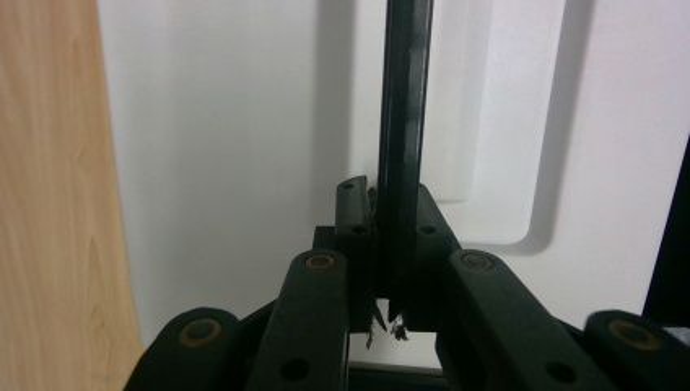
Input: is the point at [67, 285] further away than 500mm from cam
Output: no
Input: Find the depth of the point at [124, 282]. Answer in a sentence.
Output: Seen from the camera, the point at [124, 282] lies at a depth of 343mm.
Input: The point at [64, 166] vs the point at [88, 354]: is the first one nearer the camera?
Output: yes
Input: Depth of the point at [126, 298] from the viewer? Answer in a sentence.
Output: The distance between the lens and the point at [126, 298] is 348mm.
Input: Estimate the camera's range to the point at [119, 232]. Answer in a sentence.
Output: The camera is separated from the point at [119, 232] by 329mm.
